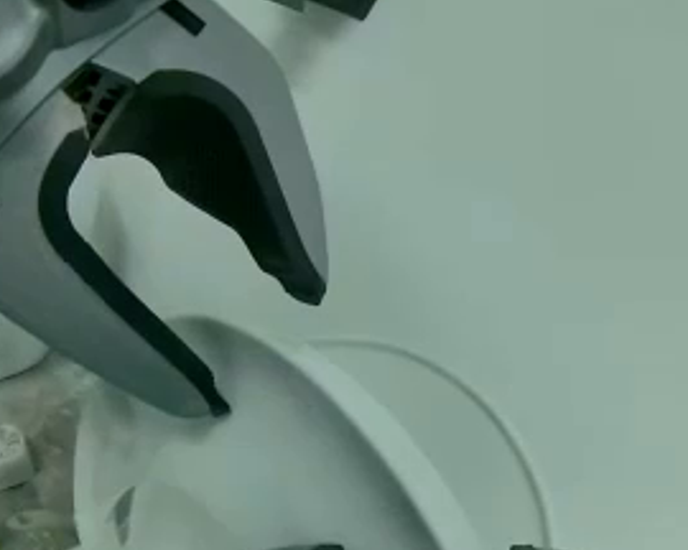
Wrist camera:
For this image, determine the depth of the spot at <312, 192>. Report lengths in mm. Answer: 143 mm
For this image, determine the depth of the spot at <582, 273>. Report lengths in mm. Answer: 359 mm
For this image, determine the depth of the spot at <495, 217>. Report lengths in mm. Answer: 431 mm
